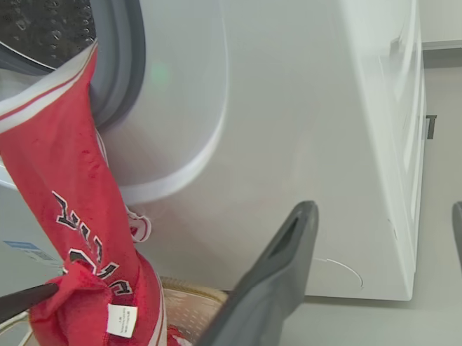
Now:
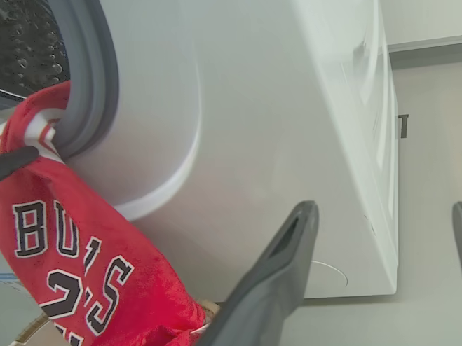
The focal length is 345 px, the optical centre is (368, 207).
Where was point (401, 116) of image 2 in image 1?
[429, 116]
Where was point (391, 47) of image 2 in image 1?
[426, 45]
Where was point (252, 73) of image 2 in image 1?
[284, 56]
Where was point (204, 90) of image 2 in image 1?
[232, 71]
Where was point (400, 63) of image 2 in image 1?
[433, 62]
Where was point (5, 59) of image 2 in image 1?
[40, 30]
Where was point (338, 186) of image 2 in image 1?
[363, 184]
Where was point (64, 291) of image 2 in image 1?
moved
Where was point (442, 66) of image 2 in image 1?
out of view
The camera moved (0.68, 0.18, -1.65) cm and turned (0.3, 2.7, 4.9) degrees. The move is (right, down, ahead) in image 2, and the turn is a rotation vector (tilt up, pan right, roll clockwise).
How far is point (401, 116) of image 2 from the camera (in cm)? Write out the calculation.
Match in image 1: (429, 116)
Lens distortion: small
Corrected for the turn = (429, 116) rotated by (-0.3, -2.7, -4.9) degrees = (404, 114)
Shift in x = 404 - 401 = 3 px, too small to triangulate
Depth by eye ≈ 74.9 cm
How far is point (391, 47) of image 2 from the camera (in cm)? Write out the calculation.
Match in image 1: (426, 45)
Lens distortion: small
Corrected for the turn = (426, 45) rotated by (-0.3, -2.7, -4.9) degrees = (395, 45)
Shift in x = 395 - 391 = 4 px, too small to triangulate
Depth by eye ≈ 80.6 cm
